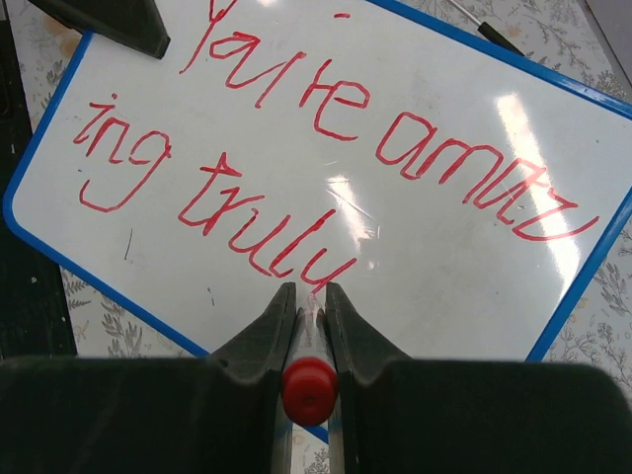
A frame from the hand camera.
Depth reading at pixel (251, 130)?
A. 0.20 m
B. 0.28 m
A. 0.20 m
How far apart are pixel (422, 330) and pixel (437, 63) in real space, point to point?
A. 0.18 m
B. 0.09 m
C. 0.26 m
D. 0.13 m
D. 0.13 m
ok so pixel (422, 330) and pixel (308, 368), which one is further away from the camera in this shot
A. pixel (308, 368)
B. pixel (422, 330)
B. pixel (422, 330)
what depth is pixel (415, 93) at
A. 0.38 m
B. 0.19 m
B. 0.19 m
How far into the scene is pixel (437, 63), counting from the camera?
A. 0.33 m
B. 0.18 m
B. 0.18 m
